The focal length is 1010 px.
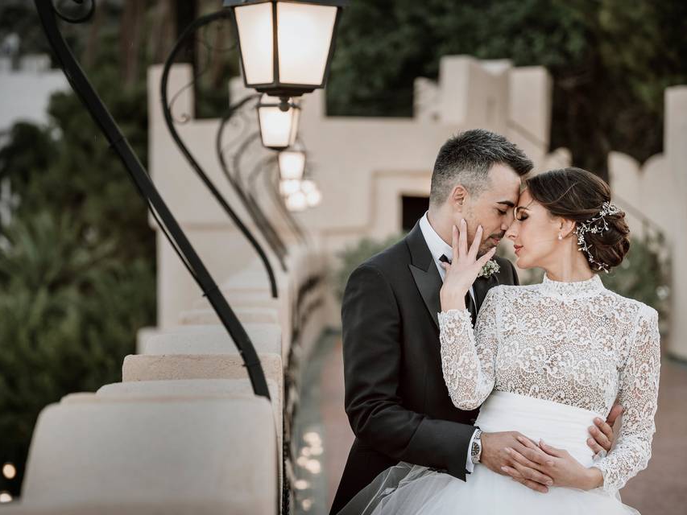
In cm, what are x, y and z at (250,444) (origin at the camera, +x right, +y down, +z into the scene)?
(-22, 44, 239)

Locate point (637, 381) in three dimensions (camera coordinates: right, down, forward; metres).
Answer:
(0.94, 0.40, 3.21)

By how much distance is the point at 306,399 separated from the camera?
11179 millimetres

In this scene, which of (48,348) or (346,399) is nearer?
(346,399)

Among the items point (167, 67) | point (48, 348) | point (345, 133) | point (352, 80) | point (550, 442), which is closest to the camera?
point (550, 442)

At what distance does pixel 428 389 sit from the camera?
3338 millimetres

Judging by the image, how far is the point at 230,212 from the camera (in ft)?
22.9

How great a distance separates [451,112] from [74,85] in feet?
53.2

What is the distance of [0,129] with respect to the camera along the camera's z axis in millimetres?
43787

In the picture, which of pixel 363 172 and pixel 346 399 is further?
pixel 363 172

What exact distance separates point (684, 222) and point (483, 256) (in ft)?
40.6

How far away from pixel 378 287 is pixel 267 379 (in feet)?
1.73

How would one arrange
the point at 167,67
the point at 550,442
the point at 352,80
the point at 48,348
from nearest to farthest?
the point at 550,442 < the point at 167,67 < the point at 48,348 < the point at 352,80

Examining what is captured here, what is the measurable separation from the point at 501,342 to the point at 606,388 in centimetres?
36

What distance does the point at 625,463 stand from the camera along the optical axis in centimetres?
317

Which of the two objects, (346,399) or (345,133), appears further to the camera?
(345,133)

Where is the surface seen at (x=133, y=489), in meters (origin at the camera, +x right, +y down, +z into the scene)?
(-0.47, 0.52, 2.28)

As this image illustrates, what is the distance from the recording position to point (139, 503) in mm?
2153

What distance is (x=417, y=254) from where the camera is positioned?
3.47 m

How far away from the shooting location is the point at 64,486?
90.8 inches

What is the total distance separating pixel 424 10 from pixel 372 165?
378 inches

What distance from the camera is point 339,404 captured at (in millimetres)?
11010

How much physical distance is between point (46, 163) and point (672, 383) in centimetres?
2844
